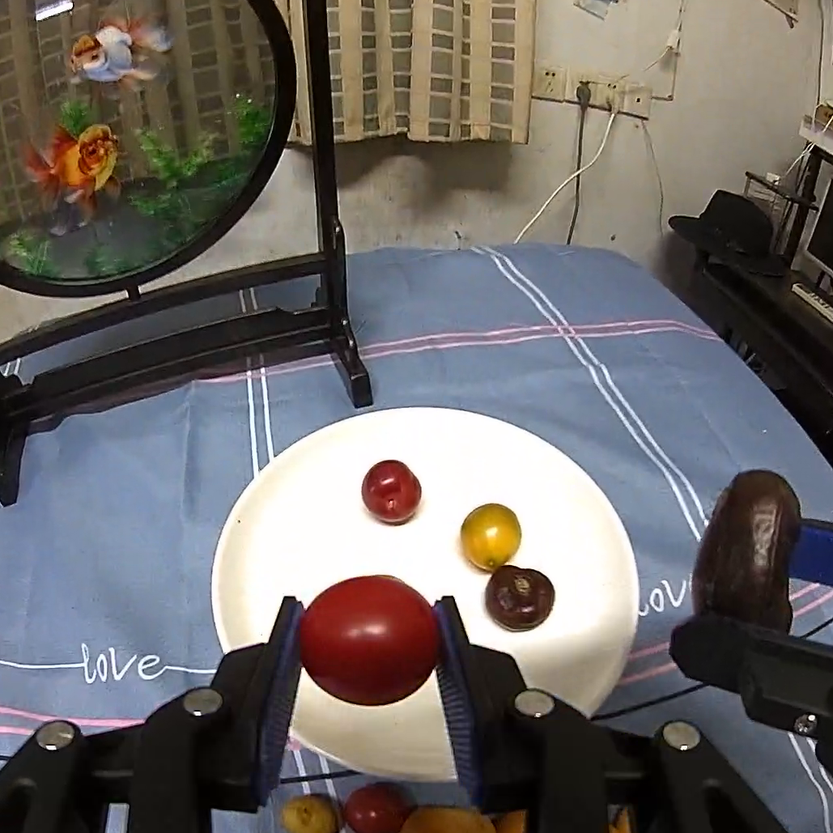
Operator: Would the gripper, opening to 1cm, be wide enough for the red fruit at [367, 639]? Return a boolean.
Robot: False
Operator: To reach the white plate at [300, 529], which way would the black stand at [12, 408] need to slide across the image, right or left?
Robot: right
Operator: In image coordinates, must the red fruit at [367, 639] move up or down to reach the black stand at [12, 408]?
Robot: up
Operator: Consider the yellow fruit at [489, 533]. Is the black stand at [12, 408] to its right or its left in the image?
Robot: left
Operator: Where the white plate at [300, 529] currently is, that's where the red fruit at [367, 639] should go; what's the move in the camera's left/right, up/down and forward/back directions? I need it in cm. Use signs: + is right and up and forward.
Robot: [-4.4, 0.2, 22.6]
